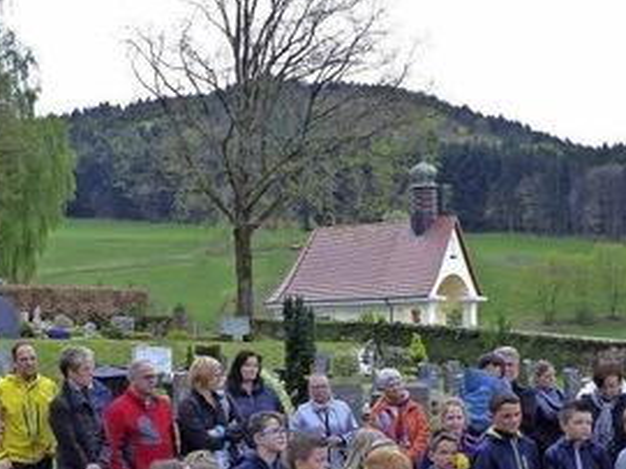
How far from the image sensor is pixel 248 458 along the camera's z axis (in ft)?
24.6

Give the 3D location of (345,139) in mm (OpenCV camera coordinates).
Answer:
(1107, -3238, 38512)

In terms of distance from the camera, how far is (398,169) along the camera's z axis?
40.0 metres

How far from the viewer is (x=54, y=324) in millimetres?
34726

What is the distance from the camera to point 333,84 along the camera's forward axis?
127 feet

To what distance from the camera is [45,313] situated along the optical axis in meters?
40.0

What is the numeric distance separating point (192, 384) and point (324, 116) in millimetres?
29804

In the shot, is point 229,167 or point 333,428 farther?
point 229,167

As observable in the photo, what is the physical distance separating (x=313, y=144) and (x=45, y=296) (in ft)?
40.0

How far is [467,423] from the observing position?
34.6 feet

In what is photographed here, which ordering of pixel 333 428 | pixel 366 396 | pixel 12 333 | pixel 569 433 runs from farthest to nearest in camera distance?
pixel 12 333, pixel 366 396, pixel 333 428, pixel 569 433

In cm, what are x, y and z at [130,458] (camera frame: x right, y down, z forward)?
(-143, 176, 864)

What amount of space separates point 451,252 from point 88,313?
19.8 meters

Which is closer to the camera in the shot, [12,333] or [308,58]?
[12,333]

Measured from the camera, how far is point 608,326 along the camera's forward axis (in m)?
71.8

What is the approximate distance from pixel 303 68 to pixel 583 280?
40292mm

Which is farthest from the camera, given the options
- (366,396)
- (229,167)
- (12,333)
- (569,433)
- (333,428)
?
(229,167)

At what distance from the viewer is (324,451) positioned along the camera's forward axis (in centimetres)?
651

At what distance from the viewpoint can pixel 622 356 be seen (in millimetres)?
38096

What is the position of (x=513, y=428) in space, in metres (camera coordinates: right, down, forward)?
(1.50, 1.45, 8.26)

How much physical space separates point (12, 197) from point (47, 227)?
11.0 feet

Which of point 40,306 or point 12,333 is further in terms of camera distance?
point 40,306

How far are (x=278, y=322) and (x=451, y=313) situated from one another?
13.0 m
